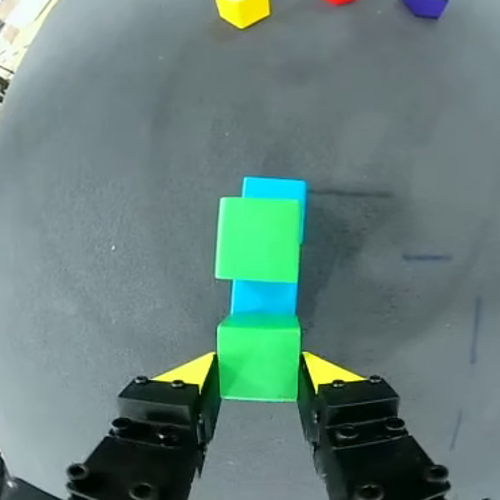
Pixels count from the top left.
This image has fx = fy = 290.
| farther one between the yellow cube at pixel (250, 10) and the green cube at pixel (258, 229) | The yellow cube |
| the green cube at pixel (258, 229) span across | 0.03 meters |
| real distance the yellow cube at pixel (250, 10) to the green cube at pixel (258, 229) | 0.18 meters |
